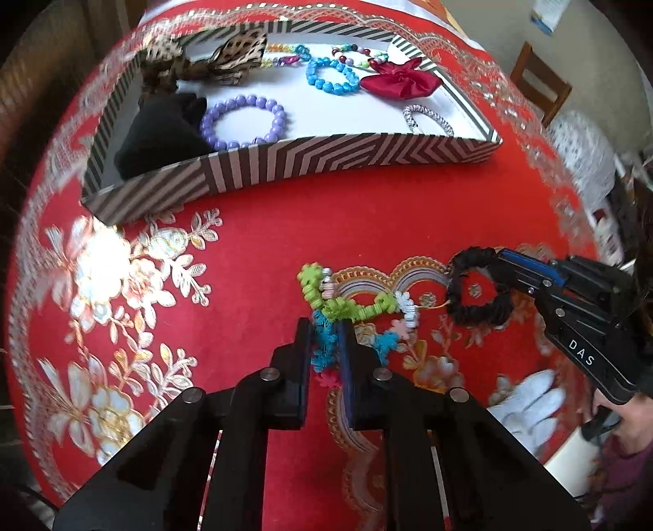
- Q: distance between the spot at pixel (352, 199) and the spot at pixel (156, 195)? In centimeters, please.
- 12.0 centimeters.
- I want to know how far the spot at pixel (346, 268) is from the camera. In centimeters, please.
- 14.3 centimeters.
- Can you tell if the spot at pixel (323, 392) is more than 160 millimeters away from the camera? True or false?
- False.
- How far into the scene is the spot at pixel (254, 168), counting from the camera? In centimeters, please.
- 12.8 centimeters.
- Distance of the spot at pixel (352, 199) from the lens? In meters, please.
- 0.158 meters.
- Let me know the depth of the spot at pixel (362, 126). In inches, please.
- 7.1 inches.
